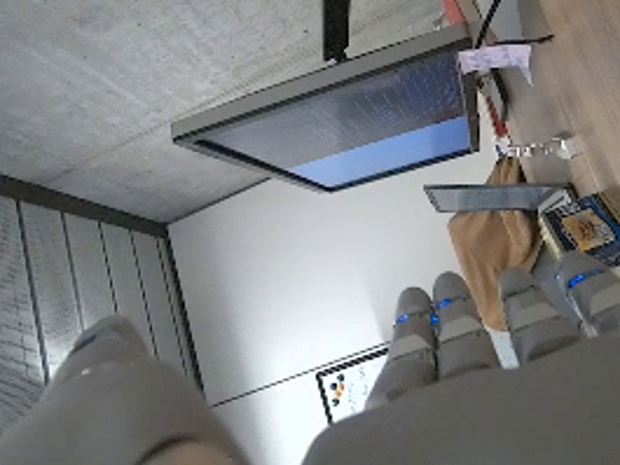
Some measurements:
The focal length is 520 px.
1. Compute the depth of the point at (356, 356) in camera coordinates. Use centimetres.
about 227.5 centimetres
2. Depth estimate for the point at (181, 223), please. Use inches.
about 108.0 inches
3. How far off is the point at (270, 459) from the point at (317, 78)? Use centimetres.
about 208.6 centimetres
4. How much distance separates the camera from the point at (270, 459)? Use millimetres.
about 2354 millimetres
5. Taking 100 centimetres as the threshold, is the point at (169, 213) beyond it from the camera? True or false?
true
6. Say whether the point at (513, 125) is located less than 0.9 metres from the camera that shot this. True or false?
false
